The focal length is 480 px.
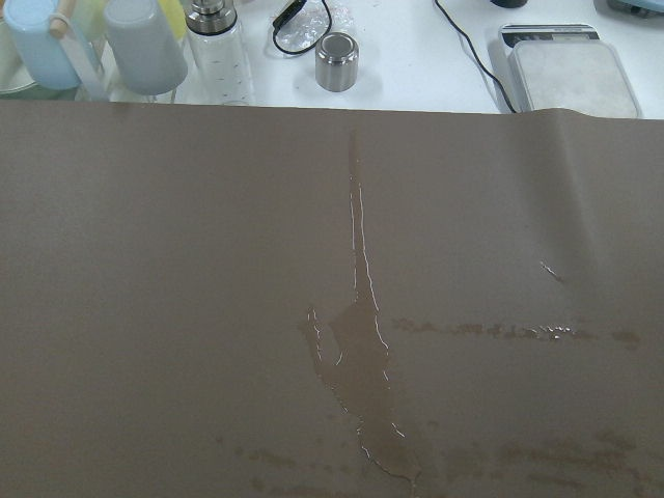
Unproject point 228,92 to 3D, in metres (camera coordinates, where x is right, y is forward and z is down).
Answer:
(-0.117, 0.545, -0.179)

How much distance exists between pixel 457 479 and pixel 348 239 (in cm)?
21.7

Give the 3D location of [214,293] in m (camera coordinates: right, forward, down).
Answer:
(-0.103, 0.420, 0.036)

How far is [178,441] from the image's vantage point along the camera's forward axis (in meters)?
0.370

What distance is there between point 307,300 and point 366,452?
132 millimetres

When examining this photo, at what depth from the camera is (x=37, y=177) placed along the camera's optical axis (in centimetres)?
46.2

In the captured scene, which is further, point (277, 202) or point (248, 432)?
point (277, 202)

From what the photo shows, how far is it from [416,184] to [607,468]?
28.6 cm

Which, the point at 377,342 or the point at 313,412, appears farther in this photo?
the point at 377,342

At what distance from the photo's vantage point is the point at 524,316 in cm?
42.0

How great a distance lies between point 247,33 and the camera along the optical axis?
68.9 centimetres

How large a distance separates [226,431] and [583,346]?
30.4cm

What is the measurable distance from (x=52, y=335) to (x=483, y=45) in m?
0.654

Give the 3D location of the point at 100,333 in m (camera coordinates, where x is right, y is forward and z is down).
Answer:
(-0.194, 0.403, 0.068)

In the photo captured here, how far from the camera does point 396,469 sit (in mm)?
367

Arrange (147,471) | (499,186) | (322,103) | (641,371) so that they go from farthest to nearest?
1. (322,103)
2. (499,186)
3. (641,371)
4. (147,471)

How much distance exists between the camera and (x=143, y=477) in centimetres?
35.9

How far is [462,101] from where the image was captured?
0.650 metres

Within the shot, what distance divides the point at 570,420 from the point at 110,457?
35.9 centimetres

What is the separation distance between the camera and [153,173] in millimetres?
467

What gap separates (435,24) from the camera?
2.341 ft

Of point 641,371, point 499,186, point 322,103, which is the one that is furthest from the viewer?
point 322,103
